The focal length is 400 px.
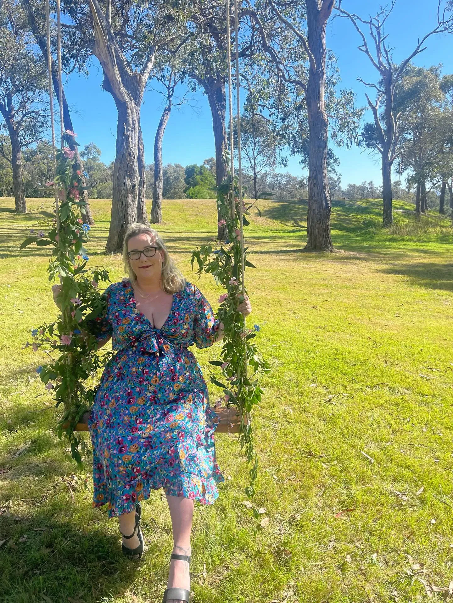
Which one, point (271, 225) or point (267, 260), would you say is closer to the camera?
point (267, 260)

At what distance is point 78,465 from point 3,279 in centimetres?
577

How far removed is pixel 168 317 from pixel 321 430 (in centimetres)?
157

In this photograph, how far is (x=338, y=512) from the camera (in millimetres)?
2100

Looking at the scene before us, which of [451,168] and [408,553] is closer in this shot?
[408,553]

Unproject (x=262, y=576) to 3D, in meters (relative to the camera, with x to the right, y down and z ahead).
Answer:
(0.16, 1.20, 1.73)

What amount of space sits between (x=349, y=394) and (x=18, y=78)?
21.4 m

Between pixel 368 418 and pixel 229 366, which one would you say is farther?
pixel 368 418

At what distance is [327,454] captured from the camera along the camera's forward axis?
8.52 feet

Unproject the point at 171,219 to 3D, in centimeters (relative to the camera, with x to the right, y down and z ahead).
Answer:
(-301, -449, 2169)

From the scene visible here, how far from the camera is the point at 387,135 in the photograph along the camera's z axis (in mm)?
19031

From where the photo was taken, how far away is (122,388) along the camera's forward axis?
1785mm

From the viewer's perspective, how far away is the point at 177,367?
6.20ft

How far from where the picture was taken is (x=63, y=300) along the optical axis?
1881mm

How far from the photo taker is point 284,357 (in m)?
4.16

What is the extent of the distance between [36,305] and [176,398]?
4.44 meters

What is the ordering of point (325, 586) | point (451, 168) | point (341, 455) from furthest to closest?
point (451, 168) → point (341, 455) → point (325, 586)

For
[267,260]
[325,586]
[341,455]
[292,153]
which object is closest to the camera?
[325,586]

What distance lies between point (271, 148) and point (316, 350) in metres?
29.4

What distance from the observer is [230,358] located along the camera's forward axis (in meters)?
2.12

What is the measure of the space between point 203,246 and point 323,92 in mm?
9877

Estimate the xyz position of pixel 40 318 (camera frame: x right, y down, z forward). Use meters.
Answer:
(-2.33, 0.22, 4.95)

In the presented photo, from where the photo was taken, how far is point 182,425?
5.44ft
